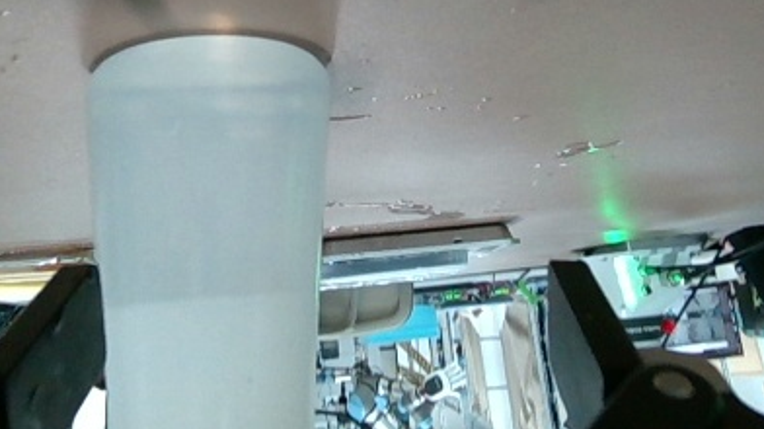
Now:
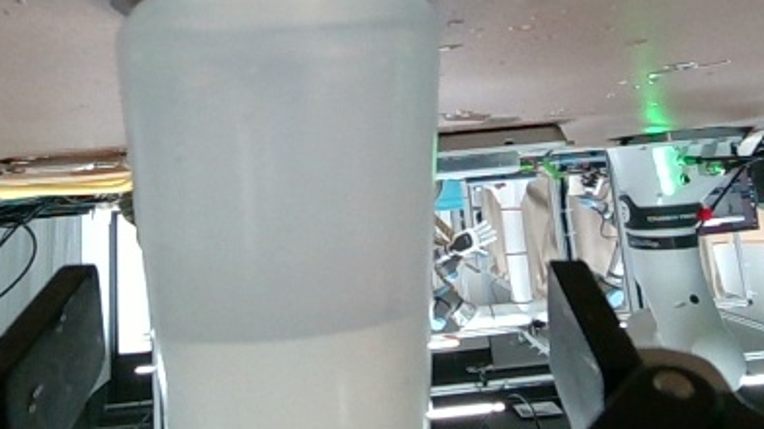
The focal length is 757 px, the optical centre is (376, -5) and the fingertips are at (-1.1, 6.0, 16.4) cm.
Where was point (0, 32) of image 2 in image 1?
out of view
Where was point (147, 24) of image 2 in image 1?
[107, 79]
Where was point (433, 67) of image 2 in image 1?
[327, 124]
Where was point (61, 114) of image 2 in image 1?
[32, 189]
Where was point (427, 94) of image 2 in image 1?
[322, 147]
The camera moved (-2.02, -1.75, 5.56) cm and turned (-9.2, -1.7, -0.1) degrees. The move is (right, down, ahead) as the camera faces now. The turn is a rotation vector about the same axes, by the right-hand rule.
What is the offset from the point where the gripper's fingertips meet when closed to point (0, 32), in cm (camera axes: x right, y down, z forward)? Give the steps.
Match in image 1: out of view, so can't triangulate
Depth by eye ≈ 17.6 cm
Right of the camera = (x − centre x) × depth / focal length = (0 − 376) × 17.6 / 757 = -8.7 cm
Down from the camera = (y − centre y) × depth / focal length = (32 − (-5)) × 17.6 / 757 = 0.9 cm
Offset = (right, down, depth) − fingertips = (-8.7, 0.9, 17.6) − (-1.1, 6.0, 16.4) = (-7.6, -5.1, 1.2) cm
Would the fingertips close on that exact spot? no
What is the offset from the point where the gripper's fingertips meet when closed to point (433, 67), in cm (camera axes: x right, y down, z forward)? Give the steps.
Match in image 1: (327, 124)
Lens distortion: small
With the camera's turn undone = (327, 124) rotated by (9.2, 1.7, 0.1) degrees = (350, 1)
Shift in x = 350 − 433 = -83 px
Pixels from centre = 350 − 376 = -26 px
Depth = (focal length × move right − pixels from centre × move ahead) / shift = (757 × (-2.02) − (-26) × 5.56) / (-83) = (-1529.14 − (-144.56)) / (-83) = -1384.58 / (-83) = 16.7 cm
Right of the camera = (x − centre x) × depth / focal length = (433 − 376) × 16.7 / 757 = 1.3 cm
Down from the camera = (y − centre y) × depth / focal length = (67 − (-5)) × 16.7 / 757 = 1.6 cm
Offset = (right, down, depth) − fingertips = (1.3, 1.6, 16.7) − (-1.1, 6.0, 16.4) = (2.4, -4.4, 0.3) cm
Would the fingertips close on that exact spot? no
